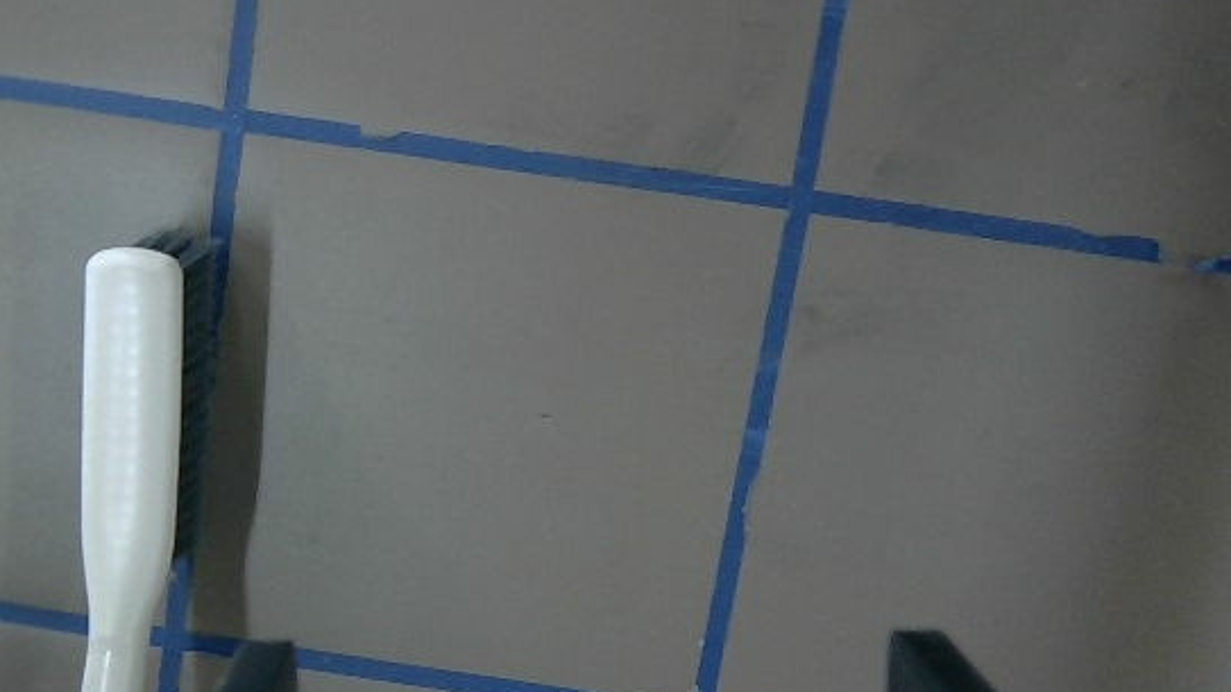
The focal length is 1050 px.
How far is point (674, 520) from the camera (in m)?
0.466
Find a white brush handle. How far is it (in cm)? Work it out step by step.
Position in the image: (134, 284)
Opposite edges: (82, 518), (173, 521)
Apparent span = sqrt((173 - 82)^2 + (521 - 518)^2) = 91 px
Actual span ≈ 3.6 cm
Depth = focal length * actual span / apparent span = 1050 * 3.6 / 91 = 41.5 cm
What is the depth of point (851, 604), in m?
0.468
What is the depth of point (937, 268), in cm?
44.7
